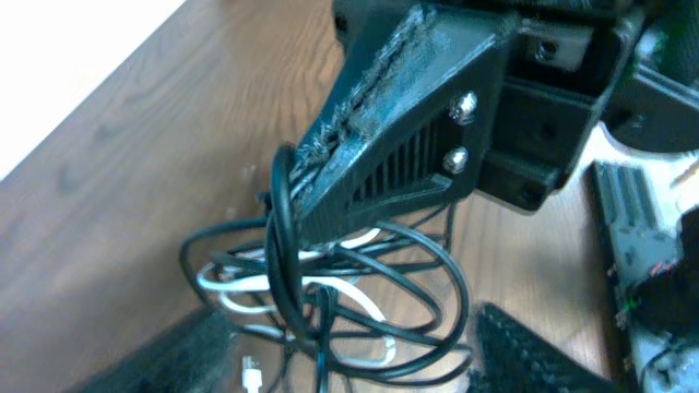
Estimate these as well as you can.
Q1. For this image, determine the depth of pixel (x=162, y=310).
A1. 35.7 cm.

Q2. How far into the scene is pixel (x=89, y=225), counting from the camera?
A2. 41.1 cm.

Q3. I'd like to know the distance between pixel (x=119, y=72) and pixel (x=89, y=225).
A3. 29.8 cm.

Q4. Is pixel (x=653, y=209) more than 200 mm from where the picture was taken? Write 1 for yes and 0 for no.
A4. 1

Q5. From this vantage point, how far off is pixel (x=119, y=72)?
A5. 57.6 cm.

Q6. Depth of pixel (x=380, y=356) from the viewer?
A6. 33.9 cm.

